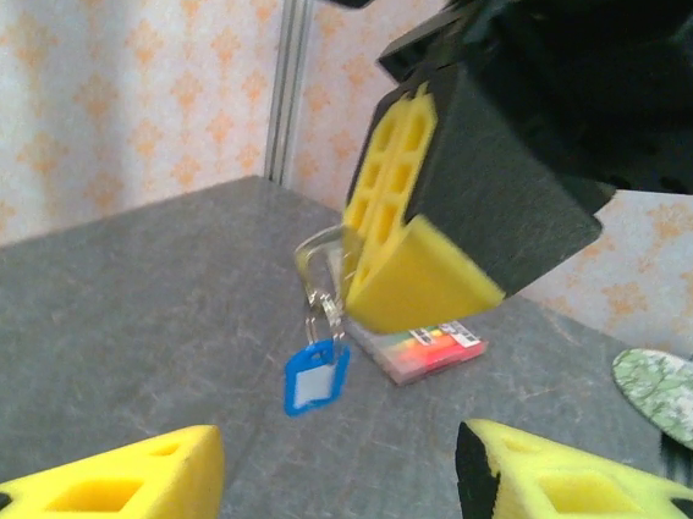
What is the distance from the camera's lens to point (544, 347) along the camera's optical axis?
0.59 m

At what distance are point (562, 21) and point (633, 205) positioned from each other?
616 millimetres

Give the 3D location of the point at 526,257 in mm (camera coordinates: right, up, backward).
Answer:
(46, 1, -123)

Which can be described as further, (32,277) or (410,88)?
(32,277)

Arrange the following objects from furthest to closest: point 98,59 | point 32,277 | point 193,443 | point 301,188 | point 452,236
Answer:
point 301,188 > point 98,59 > point 32,277 > point 452,236 > point 193,443

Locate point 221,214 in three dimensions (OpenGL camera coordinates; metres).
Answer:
(-0.190, 0.068, -0.728)

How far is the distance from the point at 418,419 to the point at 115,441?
26.2cm

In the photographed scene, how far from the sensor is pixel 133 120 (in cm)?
64.3

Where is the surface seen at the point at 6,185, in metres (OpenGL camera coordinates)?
(-0.388, 0.085, -0.536)

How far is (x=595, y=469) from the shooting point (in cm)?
7.0

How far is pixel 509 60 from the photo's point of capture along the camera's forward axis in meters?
0.12

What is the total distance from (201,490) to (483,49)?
11.1 centimetres

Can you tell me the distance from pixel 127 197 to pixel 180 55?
0.695ft

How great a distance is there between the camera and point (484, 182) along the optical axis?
0.12 metres

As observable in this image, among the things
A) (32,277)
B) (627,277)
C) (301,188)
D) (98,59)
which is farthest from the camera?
(301,188)

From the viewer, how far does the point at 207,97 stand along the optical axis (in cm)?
73.4

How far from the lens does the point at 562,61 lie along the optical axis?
11.8 cm

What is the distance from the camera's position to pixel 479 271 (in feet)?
0.39

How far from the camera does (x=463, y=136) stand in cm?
11.2

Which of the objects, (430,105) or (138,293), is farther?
(138,293)

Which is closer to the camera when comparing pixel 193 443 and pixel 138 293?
pixel 193 443

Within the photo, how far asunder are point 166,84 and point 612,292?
69.1 centimetres

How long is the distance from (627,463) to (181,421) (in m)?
0.41
